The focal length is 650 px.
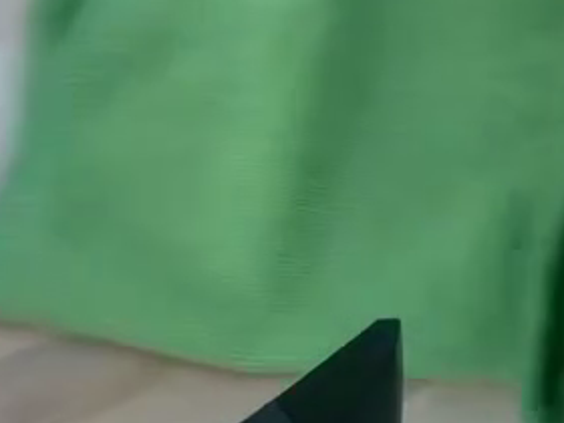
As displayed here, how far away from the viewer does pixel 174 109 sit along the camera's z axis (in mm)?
203

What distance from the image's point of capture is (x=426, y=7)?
23.9 cm

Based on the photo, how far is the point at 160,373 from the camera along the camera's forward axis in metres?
0.200

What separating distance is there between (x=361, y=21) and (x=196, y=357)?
0.125 m

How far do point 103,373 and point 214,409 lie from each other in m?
0.032

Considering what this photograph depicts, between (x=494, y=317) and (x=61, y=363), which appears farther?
(x=494, y=317)

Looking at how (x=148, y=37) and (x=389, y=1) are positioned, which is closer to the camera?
(x=148, y=37)

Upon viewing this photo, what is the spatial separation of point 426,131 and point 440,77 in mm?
23

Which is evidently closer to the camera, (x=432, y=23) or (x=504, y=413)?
(x=504, y=413)

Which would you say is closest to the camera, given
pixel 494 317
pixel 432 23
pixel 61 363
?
pixel 61 363

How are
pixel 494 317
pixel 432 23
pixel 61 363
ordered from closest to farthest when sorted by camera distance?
pixel 61 363
pixel 494 317
pixel 432 23

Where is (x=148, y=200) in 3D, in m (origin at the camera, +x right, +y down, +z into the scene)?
(-0.037, -0.003, 0.200)

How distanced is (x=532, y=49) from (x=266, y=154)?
12.0 cm

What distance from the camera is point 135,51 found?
0.206m

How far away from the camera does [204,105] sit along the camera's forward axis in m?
0.204

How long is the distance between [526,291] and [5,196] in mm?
165

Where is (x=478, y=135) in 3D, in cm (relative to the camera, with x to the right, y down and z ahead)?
(7.3, -2.8, 23.5)

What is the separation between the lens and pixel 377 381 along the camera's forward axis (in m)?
0.080

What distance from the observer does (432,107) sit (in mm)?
232

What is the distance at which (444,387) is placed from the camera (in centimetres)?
21.2

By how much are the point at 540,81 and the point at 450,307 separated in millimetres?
100

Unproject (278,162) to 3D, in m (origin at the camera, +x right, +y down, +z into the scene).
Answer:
(0.000, -0.015, 0.210)

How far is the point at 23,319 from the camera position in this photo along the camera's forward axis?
197 millimetres
